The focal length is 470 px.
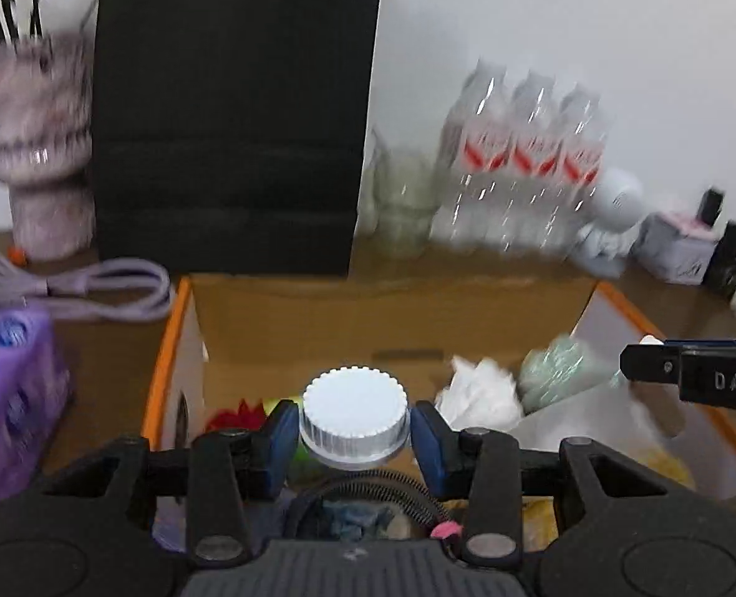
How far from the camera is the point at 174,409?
8.70 inches

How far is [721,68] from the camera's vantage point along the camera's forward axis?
1.562ft

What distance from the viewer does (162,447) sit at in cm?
18.6

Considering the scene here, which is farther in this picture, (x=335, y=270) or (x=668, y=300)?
(x=668, y=300)

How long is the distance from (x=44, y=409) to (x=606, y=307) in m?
0.418

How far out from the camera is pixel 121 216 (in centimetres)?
39.1

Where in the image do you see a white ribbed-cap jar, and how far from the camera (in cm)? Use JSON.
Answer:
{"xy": [355, 409], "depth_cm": 14.9}

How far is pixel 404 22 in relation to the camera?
0.440 m

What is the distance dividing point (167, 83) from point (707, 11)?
695 mm

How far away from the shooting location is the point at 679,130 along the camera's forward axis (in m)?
0.530

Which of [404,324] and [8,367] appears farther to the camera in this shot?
[404,324]

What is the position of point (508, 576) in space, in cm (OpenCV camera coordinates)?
(1.9, 3.7, 5.3)

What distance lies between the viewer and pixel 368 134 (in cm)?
50.6

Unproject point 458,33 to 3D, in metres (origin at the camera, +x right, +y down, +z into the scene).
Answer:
(0.102, -0.293, 0.452)

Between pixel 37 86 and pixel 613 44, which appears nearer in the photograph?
pixel 37 86

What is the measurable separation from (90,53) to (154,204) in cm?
18.3

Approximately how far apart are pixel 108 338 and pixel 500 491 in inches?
13.67

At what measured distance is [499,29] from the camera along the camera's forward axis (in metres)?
0.450
